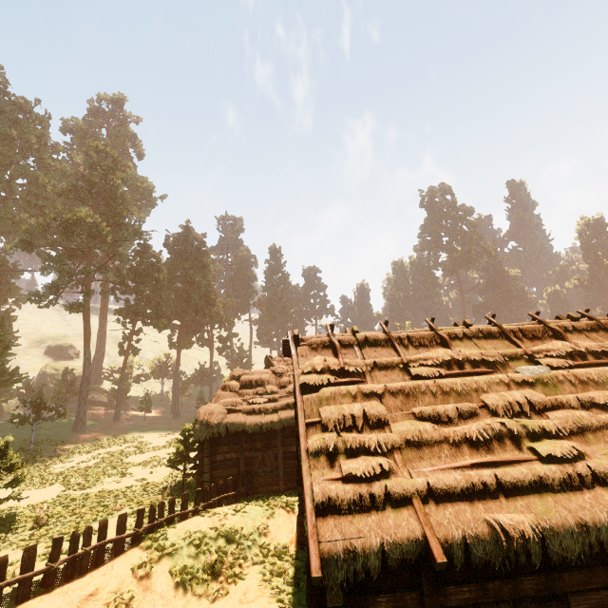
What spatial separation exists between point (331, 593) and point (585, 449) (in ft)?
20.9

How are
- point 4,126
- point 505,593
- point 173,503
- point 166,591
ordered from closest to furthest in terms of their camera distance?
point 505,593 → point 166,591 → point 173,503 → point 4,126

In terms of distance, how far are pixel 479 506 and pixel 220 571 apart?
9079mm

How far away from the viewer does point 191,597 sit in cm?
928

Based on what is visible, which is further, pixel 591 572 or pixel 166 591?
pixel 166 591

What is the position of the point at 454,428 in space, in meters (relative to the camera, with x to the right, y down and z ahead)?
(3.60, 2.99, 7.27)

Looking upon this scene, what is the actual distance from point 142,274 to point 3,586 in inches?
1560

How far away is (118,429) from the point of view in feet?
115

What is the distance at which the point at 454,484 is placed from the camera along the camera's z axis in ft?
20.0

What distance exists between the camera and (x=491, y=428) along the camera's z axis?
7.26m

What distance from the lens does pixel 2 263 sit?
47031 millimetres

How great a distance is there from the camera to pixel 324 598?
535cm

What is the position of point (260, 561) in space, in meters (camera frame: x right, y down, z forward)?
(-1.56, 9.33, 11.00)

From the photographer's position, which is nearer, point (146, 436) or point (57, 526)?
point (57, 526)

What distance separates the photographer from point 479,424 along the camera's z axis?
7430mm

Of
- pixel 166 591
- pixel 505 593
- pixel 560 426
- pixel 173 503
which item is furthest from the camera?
pixel 173 503

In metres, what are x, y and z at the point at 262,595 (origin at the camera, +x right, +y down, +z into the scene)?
(-1.28, 9.01, 9.41)

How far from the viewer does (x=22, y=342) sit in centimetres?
6756

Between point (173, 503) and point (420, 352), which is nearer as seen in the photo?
point (420, 352)

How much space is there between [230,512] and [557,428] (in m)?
12.2

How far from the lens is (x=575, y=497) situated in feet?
19.7

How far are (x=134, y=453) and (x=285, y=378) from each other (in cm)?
1578

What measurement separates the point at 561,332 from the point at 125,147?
71.5 metres
